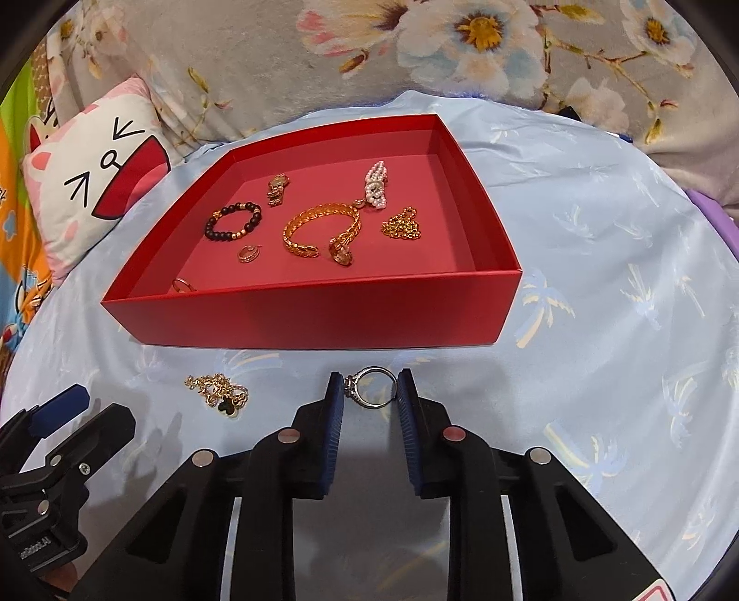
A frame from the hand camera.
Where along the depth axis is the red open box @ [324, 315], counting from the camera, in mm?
Estimated at 118mm.
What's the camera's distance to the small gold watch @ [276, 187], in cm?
About 26.2cm from the camera.
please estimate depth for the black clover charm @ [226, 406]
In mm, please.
Looks like 127mm.
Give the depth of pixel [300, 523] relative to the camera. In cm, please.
The camera is 9.1cm from pixel [300, 523].
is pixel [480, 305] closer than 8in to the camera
yep
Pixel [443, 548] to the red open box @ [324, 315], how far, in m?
Estimated: 0.108m.
